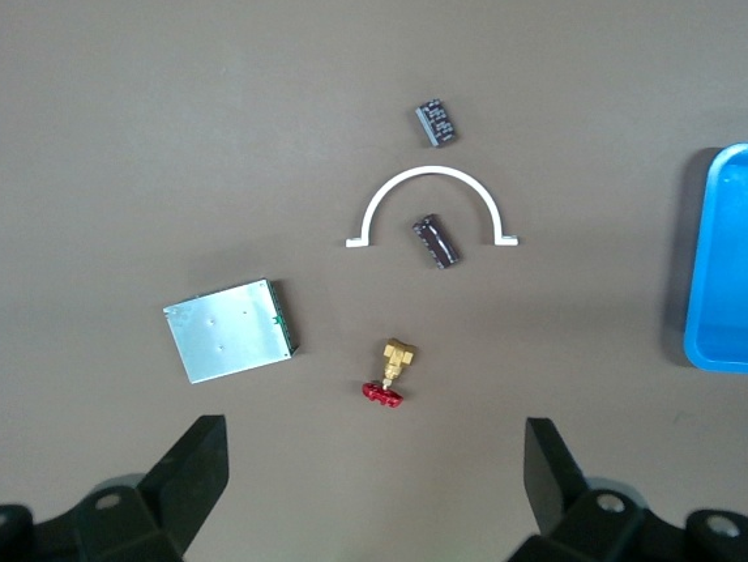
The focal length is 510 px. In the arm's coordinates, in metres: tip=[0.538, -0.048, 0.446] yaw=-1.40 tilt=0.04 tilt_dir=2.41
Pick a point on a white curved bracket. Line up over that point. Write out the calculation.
White curved bracket: pixel (500, 241)
Spot straight below the gripper: (410, 263)
Offset right in the picture ≈ 0.104 m
Offset up in the picture ≈ 0.028 m
Picture right, in the arm's axes = (cos(yaw), sin(yaw)) = (cos(-1.40), sin(-1.40)) = (0.170, -0.985)
Picture up, in the arm's axes = (-sin(yaw), cos(yaw)) = (0.985, 0.170)
Move = offset right * picture right + offset up * picture up = 0.104 * (0.170, -0.985) + 0.028 * (0.985, 0.170) = (0.045, -0.098) m
Goal = tip + move = (0.538, -0.048) + (0.045, -0.098) = (0.583, -0.146) m
Distance to move = sqrt(0.045^2 + (-0.098)^2) = 0.108 m
Already lined up (within 0.02 m)? 0.108 >= 0.02, so no
